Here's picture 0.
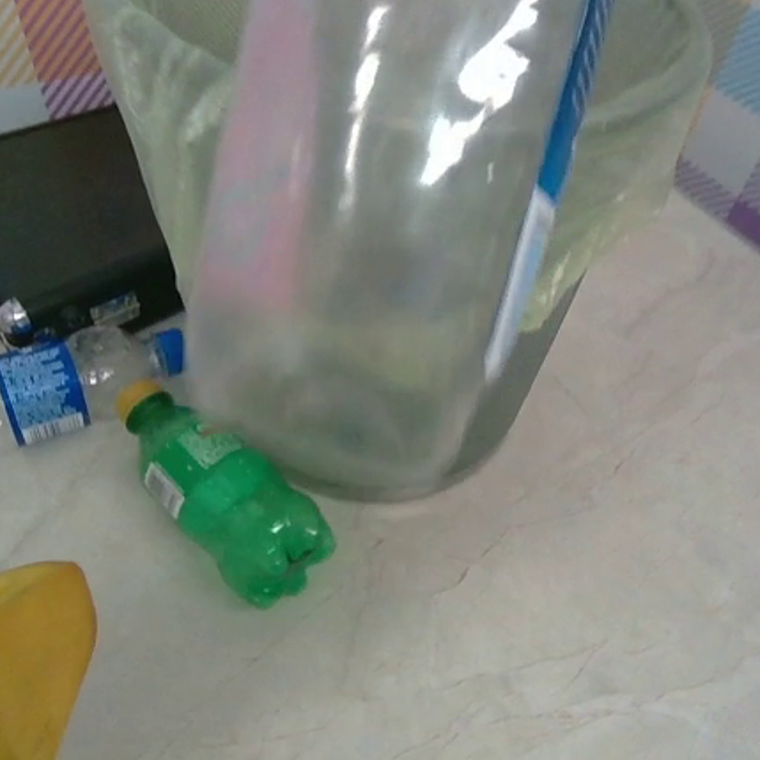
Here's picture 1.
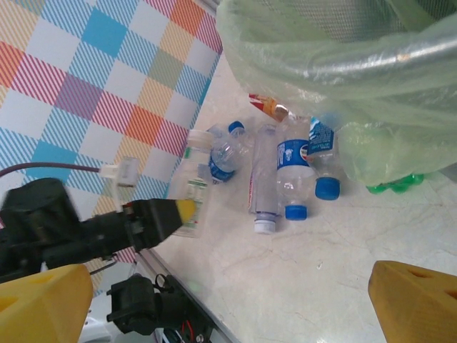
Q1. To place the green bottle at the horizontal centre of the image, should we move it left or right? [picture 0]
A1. right

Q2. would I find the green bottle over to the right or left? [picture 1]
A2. right

